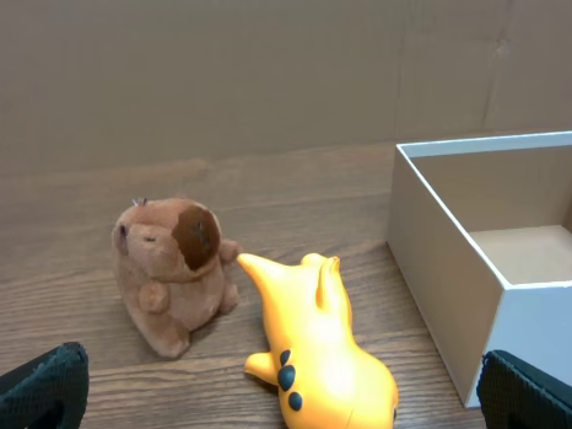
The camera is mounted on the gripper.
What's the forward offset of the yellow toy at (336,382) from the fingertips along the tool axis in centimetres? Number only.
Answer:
7.4
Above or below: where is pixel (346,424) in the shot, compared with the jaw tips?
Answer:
below
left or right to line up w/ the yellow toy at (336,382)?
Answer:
right
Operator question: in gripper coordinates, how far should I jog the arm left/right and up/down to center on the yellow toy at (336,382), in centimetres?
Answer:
2.6 right, then 8.8 down
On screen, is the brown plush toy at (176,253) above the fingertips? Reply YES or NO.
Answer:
YES
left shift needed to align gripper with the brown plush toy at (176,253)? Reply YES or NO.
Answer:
YES
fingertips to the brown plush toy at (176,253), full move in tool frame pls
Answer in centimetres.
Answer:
7.1 left, then 5.9 down, then 15.2 forward
